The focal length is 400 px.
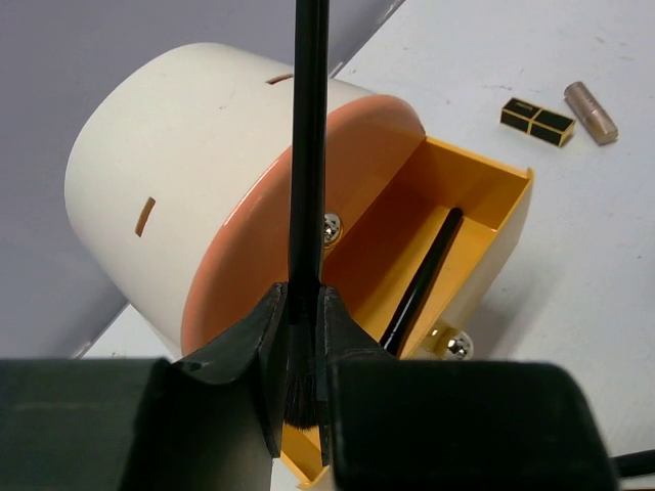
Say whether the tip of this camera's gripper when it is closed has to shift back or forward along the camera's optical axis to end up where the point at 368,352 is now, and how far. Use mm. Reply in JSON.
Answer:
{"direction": "back", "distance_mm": 66}

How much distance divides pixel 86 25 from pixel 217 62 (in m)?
0.20

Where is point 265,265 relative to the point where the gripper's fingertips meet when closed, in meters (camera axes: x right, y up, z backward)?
(-0.023, 0.008, -0.063)

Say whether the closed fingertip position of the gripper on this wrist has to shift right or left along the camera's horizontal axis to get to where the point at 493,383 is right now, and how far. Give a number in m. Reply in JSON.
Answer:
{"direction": "right", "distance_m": 0.019}

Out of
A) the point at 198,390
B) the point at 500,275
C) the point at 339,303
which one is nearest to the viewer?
the point at 198,390

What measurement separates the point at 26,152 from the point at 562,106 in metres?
0.57

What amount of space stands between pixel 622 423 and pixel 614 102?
33.9 centimetres

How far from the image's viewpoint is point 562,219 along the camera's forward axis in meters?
0.40

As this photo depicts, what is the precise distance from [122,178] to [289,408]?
0.567 ft

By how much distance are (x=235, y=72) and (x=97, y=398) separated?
9.92 inches

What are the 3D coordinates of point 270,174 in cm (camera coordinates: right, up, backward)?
(-2.3, 3.6, -19.0)

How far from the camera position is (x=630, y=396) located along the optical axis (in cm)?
31.5

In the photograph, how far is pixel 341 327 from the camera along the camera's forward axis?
10.0 centimetres

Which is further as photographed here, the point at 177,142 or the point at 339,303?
the point at 177,142

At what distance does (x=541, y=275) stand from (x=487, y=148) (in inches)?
6.46

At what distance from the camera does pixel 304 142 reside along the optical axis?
0.398 feet

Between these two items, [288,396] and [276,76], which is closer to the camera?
[288,396]

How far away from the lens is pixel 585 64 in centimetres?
47.6

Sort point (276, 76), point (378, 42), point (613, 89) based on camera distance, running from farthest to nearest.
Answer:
point (378, 42), point (613, 89), point (276, 76)

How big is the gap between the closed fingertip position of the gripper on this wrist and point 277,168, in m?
0.07

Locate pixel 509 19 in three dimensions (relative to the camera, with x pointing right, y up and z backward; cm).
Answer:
(26.1, 31.6, -54.8)

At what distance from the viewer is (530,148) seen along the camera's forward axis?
444 millimetres

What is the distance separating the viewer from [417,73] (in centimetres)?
55.1

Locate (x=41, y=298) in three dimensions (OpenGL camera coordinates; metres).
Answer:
(-0.314, -0.055, -0.448)

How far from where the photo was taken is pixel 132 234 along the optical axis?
22.4 cm

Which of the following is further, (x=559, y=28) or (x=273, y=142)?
(x=559, y=28)

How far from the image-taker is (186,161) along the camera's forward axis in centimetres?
21.4
